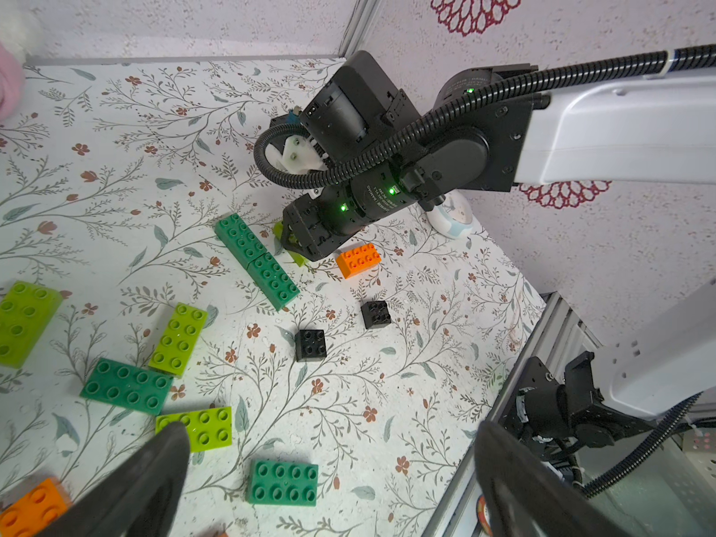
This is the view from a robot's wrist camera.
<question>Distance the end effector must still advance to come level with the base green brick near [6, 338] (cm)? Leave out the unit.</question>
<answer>13.4</answer>
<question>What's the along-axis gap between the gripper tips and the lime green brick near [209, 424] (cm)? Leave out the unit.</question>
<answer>12.5</answer>
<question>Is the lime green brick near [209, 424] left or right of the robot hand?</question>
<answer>left</answer>
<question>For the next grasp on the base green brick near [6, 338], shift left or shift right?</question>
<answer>left</answer>
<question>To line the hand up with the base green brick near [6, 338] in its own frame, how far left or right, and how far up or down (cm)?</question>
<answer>27.3 left and 7.5 down</answer>
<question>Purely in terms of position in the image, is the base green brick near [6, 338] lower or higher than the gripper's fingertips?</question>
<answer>higher</answer>
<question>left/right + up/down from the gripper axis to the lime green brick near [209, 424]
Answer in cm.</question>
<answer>11.8 left and 16.2 down</answer>
